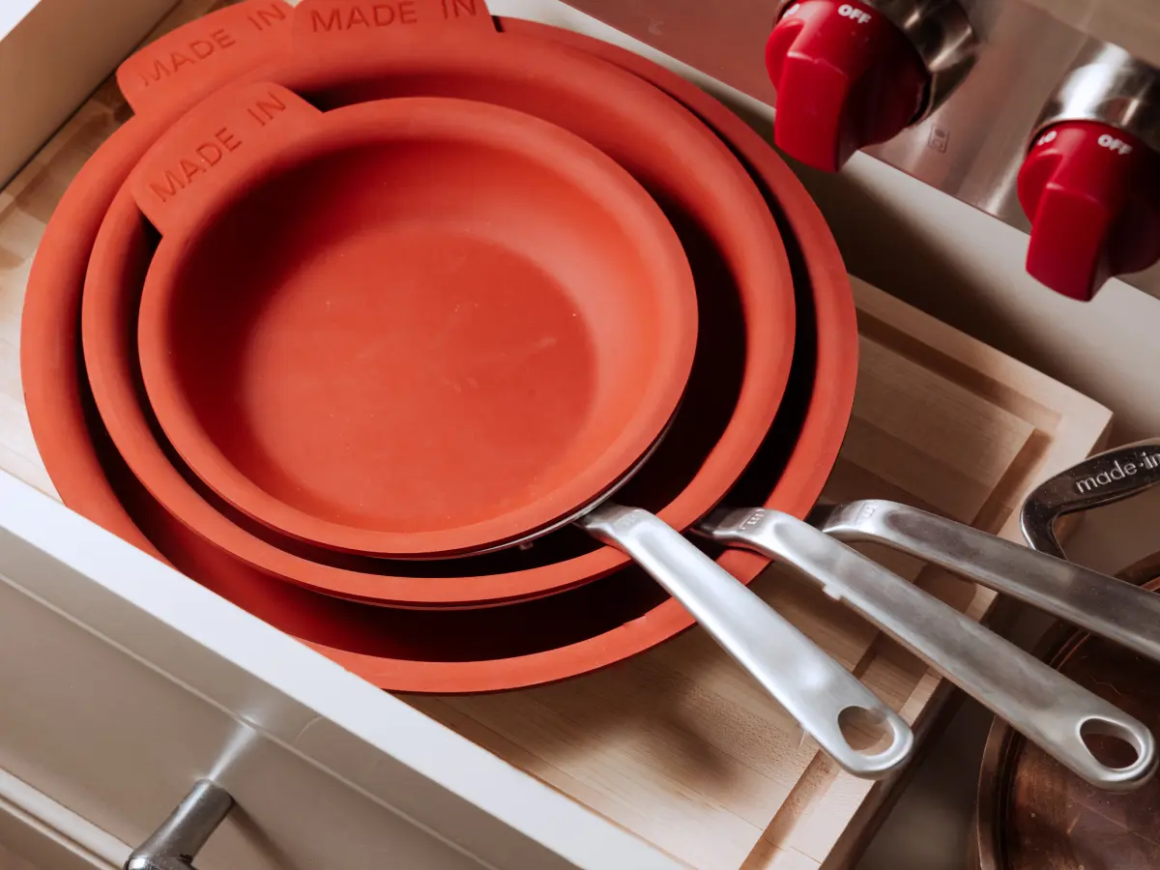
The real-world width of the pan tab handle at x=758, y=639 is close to 0.023 m.
